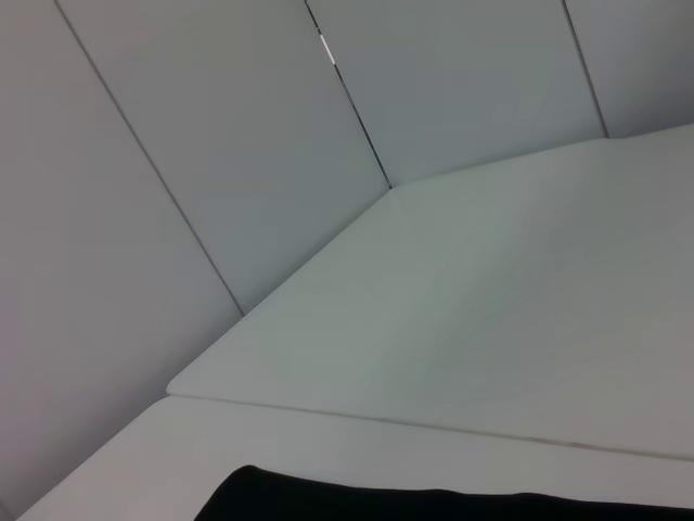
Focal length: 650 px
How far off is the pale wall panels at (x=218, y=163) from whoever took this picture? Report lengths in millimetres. 954
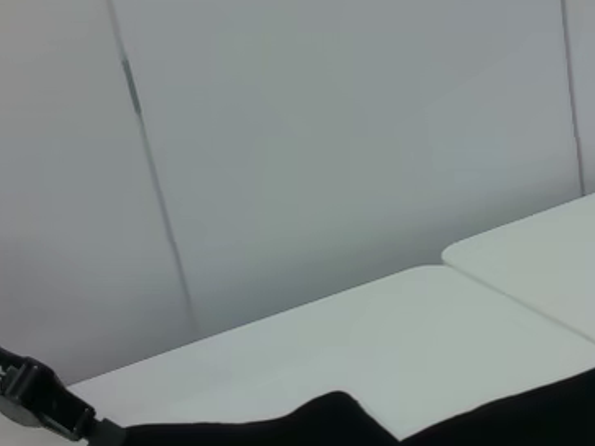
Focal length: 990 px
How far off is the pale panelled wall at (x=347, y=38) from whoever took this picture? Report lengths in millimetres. 824
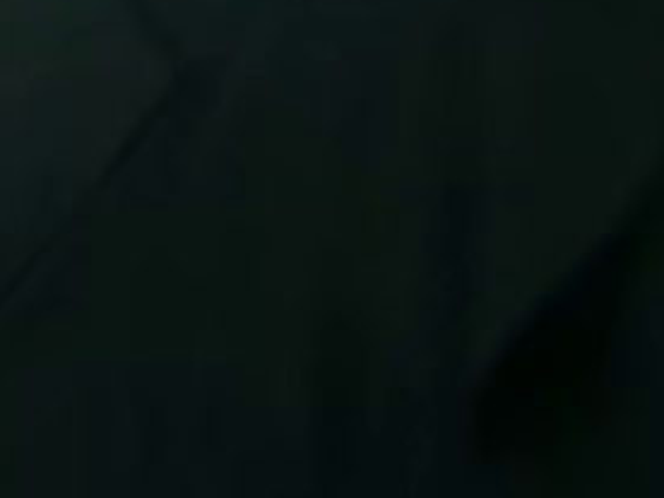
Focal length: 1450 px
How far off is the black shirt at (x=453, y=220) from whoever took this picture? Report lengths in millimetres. 305
